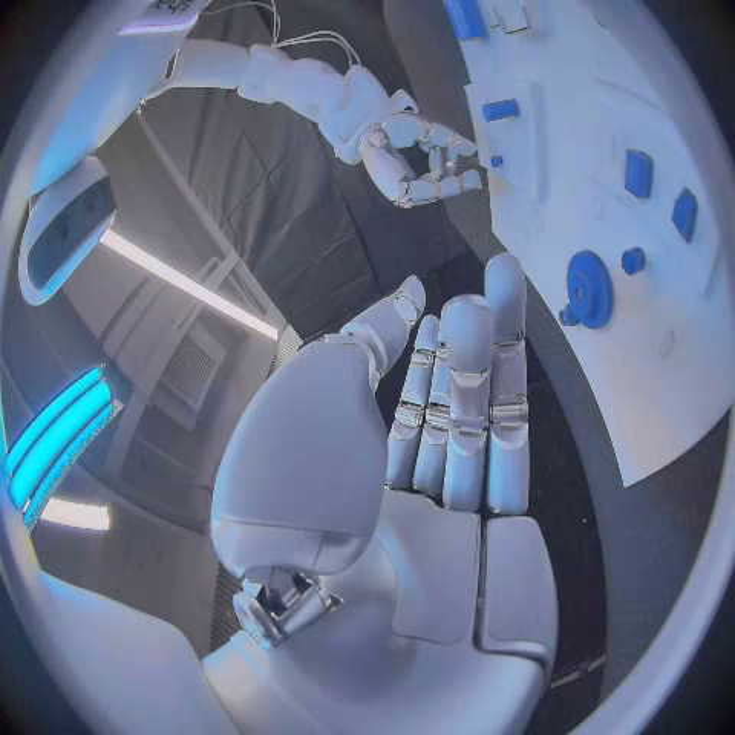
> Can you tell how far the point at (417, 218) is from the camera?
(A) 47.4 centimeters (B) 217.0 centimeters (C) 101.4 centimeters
C
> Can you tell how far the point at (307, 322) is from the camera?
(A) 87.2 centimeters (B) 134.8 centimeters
B
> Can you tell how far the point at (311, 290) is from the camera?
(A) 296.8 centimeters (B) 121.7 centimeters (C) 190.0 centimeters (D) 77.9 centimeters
B
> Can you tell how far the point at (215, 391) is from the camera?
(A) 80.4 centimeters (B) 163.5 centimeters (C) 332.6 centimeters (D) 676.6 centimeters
B
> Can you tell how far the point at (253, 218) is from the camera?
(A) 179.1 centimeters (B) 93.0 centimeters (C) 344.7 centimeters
B
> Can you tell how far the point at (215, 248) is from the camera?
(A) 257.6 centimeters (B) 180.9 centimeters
B
